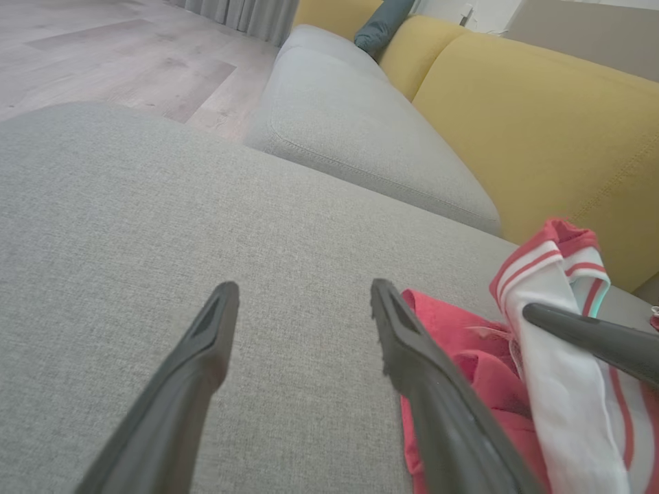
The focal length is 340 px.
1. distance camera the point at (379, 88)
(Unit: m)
Approx. 1.25 meters.
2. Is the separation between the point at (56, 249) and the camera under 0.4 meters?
Yes.
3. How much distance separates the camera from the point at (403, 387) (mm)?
Approx. 81 millimeters.
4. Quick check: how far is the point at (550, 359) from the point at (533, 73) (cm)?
Approx. 97 centimeters.
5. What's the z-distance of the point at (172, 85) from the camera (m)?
Approx. 1.48 meters.
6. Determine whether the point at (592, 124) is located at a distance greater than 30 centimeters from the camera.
Yes.
